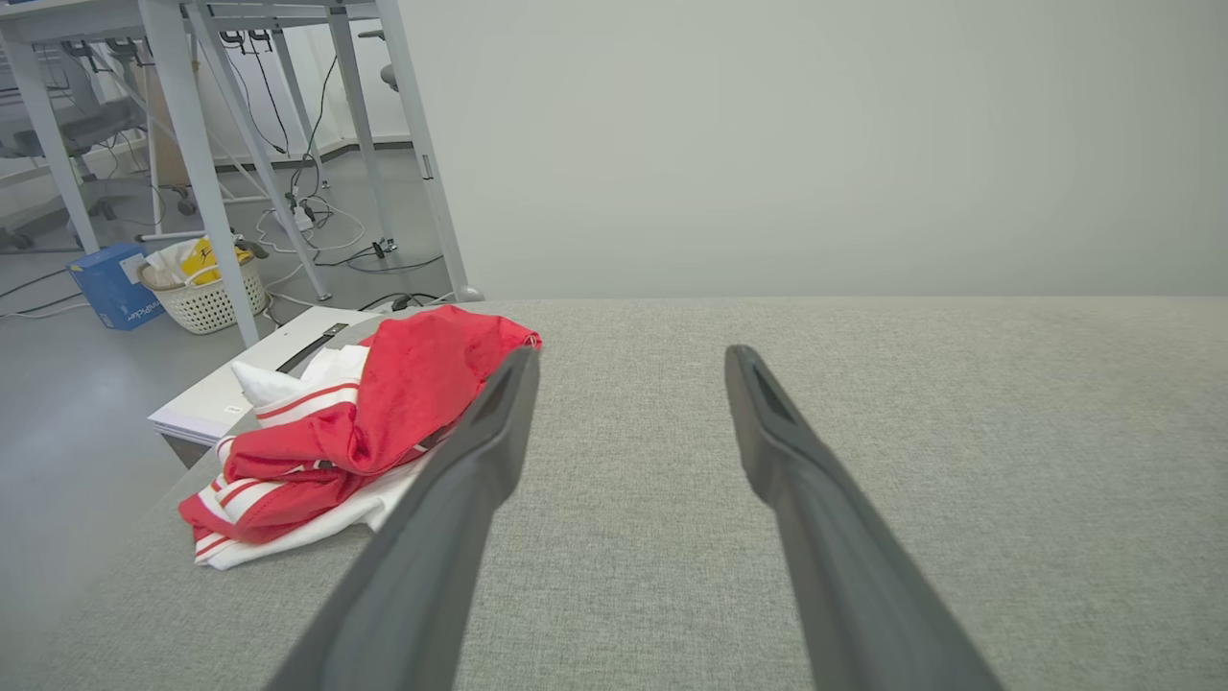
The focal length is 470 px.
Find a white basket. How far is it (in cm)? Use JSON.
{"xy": [198, 305], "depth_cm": 114.4}
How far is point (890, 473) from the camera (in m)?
0.266
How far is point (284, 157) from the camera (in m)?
2.317
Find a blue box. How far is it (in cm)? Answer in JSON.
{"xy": [126, 303], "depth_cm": 120.8}
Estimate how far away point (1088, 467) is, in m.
0.260
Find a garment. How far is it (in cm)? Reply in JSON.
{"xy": [356, 418], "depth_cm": 24.1}
